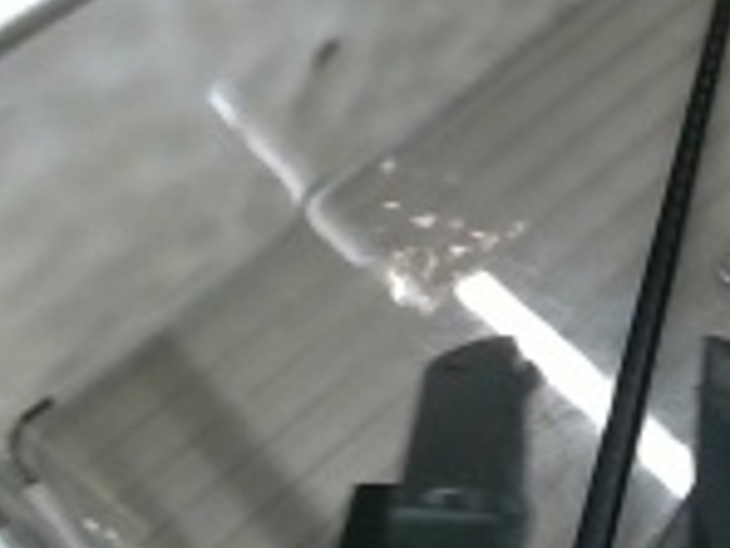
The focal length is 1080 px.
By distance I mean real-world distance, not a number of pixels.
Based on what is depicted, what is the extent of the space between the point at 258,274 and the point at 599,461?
8.1cm

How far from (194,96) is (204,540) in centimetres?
8.0

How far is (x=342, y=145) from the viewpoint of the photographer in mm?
227

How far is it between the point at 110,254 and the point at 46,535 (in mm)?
52

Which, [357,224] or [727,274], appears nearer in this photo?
[727,274]

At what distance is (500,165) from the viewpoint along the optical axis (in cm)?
22.8

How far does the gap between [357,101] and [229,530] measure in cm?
8.8

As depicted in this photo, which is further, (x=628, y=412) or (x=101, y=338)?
(x=101, y=338)

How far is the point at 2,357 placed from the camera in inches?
8.09

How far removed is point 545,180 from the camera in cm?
22.4

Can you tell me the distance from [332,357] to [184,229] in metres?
0.04

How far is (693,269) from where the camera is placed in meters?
0.21

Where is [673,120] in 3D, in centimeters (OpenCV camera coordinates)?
(6.6, -3.3, 22.5)

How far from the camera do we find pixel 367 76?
22.0cm

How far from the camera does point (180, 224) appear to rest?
212 mm

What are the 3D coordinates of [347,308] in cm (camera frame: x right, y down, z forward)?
(-0.3, 0.7, 21.8)

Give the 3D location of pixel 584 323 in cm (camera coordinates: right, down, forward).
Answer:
(4.3, 1.0, 20.5)

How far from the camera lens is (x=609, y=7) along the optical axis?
0.800ft

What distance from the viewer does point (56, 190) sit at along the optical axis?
0.19 m

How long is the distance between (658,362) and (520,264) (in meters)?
0.04

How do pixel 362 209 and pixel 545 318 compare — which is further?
pixel 362 209
